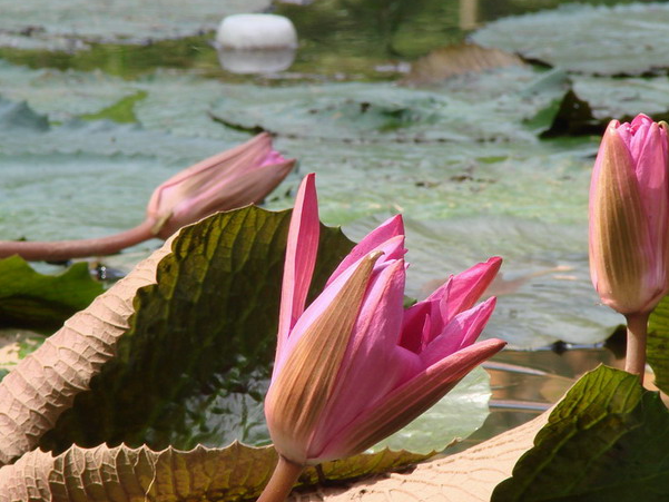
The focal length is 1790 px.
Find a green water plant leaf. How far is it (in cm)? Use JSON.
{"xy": [464, 488], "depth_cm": 70.4}
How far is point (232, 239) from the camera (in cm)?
78.7
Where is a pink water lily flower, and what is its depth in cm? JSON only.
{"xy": [365, 342], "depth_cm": 63.2}
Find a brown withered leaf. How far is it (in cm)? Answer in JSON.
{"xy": [100, 501], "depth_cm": 72.1}
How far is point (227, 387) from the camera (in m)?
0.801
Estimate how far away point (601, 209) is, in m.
0.729
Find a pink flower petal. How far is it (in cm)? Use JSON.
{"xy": [367, 351], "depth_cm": 63.2}
